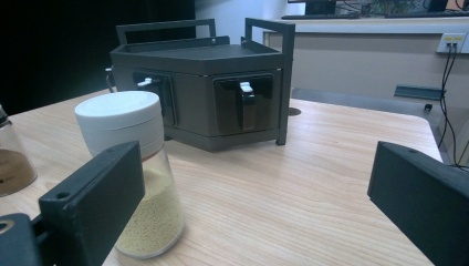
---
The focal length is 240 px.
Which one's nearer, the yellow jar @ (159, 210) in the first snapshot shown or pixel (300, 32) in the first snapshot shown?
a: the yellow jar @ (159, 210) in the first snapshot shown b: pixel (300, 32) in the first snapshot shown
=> a
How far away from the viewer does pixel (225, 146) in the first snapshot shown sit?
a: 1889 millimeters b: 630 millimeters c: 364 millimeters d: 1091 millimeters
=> c
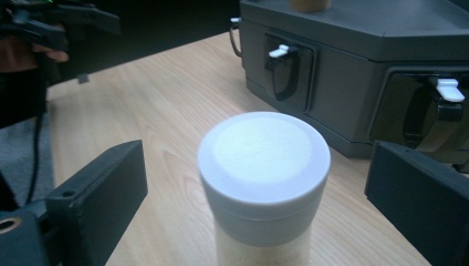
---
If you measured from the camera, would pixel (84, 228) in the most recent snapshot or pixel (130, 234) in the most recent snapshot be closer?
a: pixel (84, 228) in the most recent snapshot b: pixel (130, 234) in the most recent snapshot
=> a
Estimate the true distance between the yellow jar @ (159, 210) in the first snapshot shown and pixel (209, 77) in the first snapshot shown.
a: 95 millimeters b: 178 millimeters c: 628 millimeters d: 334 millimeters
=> b
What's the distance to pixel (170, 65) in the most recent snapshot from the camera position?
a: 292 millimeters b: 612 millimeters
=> b
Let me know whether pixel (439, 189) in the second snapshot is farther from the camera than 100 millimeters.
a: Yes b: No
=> b
